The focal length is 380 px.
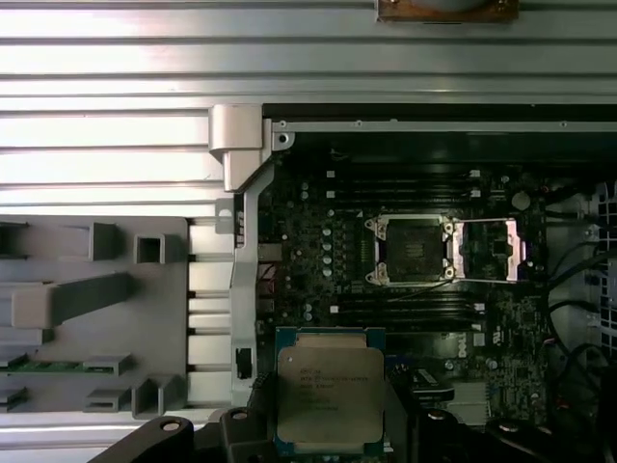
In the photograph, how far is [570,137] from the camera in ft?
0.902

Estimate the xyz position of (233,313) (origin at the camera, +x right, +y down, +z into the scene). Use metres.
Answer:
(-0.047, 0.049, 0.245)

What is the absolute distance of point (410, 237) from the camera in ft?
1.307

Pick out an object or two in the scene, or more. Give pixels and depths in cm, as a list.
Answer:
- cpu (332,390): 15.2 cm
- motherboard (318,251): 39.7 cm

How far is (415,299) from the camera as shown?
1.306 feet

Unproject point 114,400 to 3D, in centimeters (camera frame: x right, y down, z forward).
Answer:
(-19.4, 16.5, 38.1)

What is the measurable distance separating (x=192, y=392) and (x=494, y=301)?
1.107 feet

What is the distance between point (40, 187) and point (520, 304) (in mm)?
531

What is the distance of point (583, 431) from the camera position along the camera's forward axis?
0.390 metres

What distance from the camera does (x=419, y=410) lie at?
0.386 feet

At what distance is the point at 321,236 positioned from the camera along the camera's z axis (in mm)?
397

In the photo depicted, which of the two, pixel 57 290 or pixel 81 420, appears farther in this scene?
pixel 81 420

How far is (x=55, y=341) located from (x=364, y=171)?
375 mm

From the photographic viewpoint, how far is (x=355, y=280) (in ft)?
1.304

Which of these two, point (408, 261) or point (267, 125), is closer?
point (267, 125)

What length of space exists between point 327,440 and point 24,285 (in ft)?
1.274

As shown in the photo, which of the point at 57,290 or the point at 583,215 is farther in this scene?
the point at 583,215

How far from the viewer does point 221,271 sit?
413 millimetres
